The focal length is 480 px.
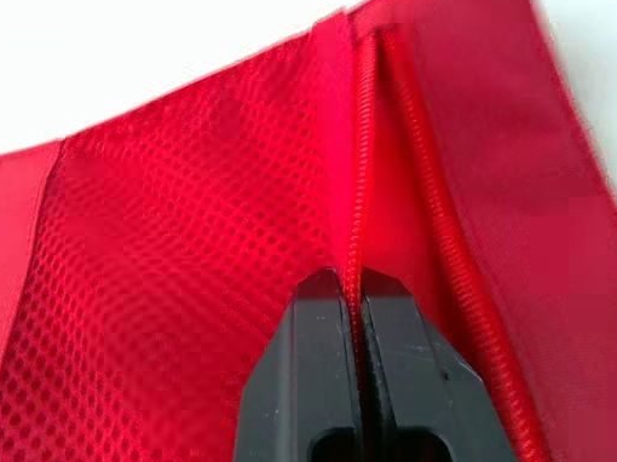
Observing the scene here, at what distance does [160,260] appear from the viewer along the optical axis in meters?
0.116

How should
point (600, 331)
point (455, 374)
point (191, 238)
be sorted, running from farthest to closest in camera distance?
1. point (191, 238)
2. point (600, 331)
3. point (455, 374)

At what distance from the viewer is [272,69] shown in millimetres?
130

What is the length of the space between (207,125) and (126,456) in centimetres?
8.4

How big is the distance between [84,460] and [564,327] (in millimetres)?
100

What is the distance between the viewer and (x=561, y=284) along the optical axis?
0.090 metres

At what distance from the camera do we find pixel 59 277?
0.124 metres

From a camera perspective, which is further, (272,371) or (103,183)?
(103,183)

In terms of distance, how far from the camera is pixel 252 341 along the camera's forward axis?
0.333 ft

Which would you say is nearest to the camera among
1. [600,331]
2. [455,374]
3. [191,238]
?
[455,374]

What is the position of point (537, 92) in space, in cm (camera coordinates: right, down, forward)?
(5.2, -3.1, 10.9)

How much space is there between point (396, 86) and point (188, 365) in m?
0.077

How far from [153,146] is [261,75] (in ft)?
0.121

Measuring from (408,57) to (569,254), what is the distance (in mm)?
55

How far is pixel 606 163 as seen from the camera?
10.2 cm

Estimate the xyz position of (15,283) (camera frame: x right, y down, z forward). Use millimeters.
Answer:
(-80, 15, 128)

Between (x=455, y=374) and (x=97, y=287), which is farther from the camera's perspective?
(x=97, y=287)

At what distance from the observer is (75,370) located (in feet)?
0.356

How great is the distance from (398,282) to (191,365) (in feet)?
0.162

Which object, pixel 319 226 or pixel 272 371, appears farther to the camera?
pixel 319 226

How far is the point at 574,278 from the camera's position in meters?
0.090

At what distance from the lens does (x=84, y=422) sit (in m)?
0.102

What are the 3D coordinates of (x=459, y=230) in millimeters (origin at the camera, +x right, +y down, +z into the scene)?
(30, 0, 96)
